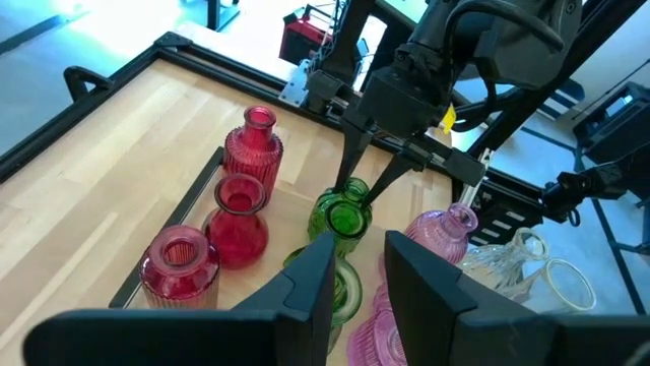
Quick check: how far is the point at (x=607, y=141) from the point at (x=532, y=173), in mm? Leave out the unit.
888
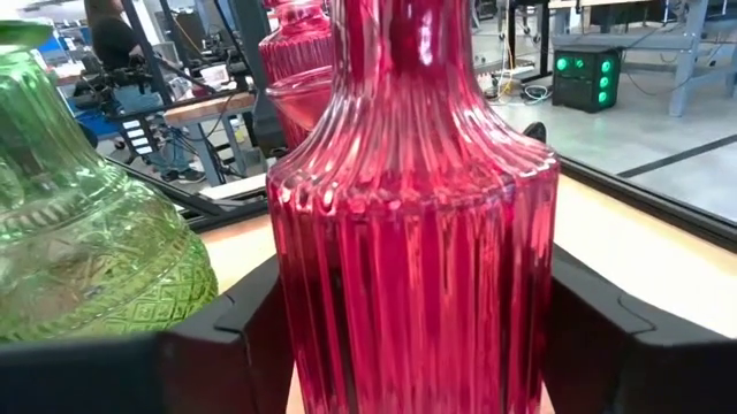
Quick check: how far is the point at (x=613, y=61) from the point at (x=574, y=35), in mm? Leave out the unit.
530
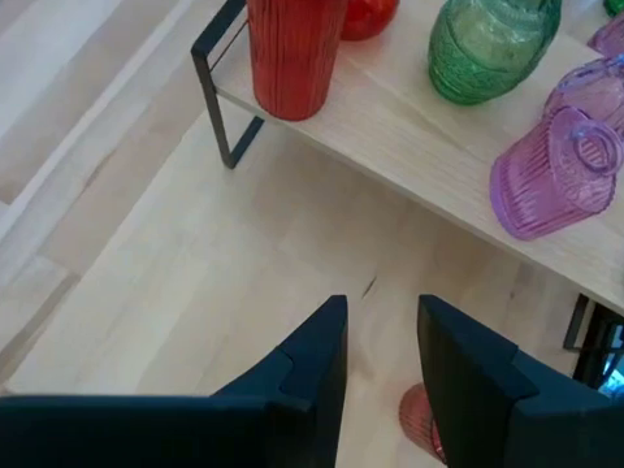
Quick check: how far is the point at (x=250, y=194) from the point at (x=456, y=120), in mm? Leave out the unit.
216
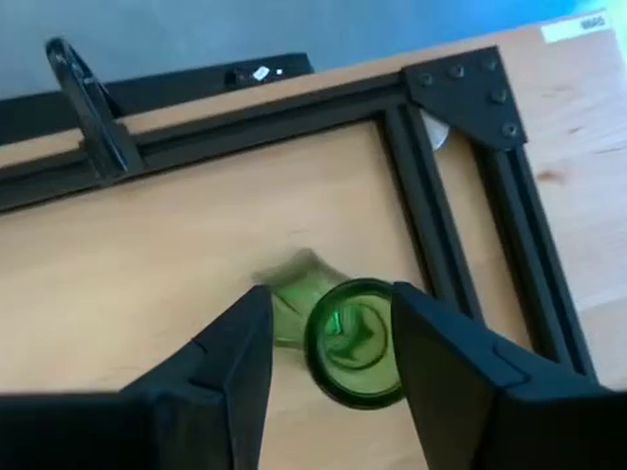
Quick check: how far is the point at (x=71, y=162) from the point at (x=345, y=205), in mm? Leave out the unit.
165
